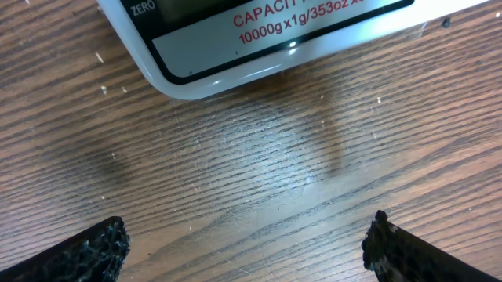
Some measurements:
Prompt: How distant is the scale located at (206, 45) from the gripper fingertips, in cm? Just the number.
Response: 6.6

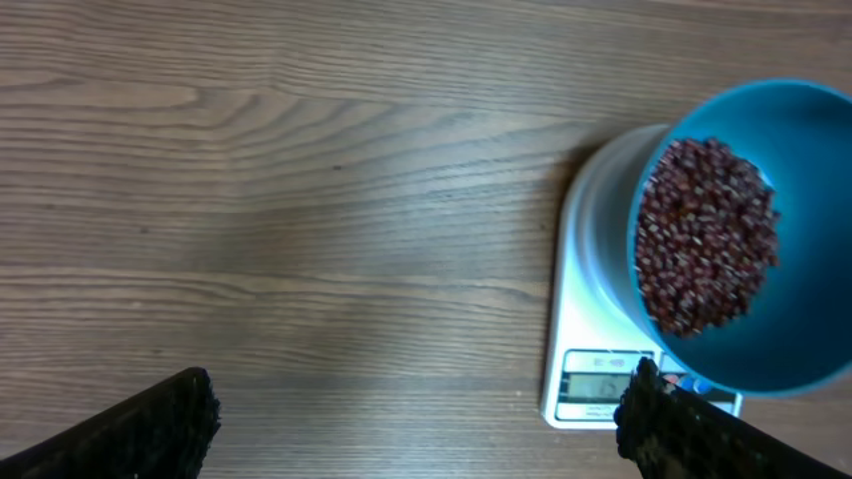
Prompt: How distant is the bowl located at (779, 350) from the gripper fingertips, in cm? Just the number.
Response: 27.3

